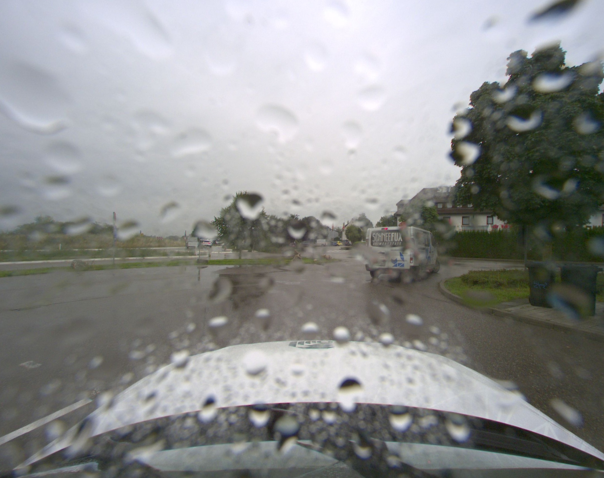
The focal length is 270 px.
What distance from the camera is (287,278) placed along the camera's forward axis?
10.5 meters

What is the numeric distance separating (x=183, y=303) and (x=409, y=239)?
23.2ft

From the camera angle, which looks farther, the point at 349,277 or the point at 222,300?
the point at 349,277

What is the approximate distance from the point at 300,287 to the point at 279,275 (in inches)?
112

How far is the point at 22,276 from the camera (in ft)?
35.5

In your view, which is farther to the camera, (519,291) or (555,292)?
(519,291)

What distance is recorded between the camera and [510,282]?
753 centimetres

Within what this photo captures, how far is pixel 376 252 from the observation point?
9764 mm

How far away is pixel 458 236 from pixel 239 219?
2390 cm

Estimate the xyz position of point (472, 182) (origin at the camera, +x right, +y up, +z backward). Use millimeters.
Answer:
(5911, 1915, -9199)

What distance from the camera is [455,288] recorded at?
767 cm

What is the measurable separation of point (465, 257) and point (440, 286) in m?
25.2

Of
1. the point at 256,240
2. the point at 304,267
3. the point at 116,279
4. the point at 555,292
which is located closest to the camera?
the point at 555,292

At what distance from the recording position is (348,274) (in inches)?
469

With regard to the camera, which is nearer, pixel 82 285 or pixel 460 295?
pixel 460 295

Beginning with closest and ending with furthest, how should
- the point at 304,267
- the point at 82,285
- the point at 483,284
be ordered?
the point at 483,284 < the point at 82,285 < the point at 304,267

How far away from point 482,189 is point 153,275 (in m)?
13.1

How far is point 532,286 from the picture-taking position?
5541 mm

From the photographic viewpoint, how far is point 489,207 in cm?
848

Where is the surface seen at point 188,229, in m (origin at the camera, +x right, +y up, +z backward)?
(-17.53, 1.43, -42.12)

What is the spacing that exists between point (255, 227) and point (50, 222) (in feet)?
174

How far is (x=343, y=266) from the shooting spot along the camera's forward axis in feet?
50.4

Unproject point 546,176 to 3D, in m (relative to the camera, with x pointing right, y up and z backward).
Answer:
(7.03, 1.77, -7.58)
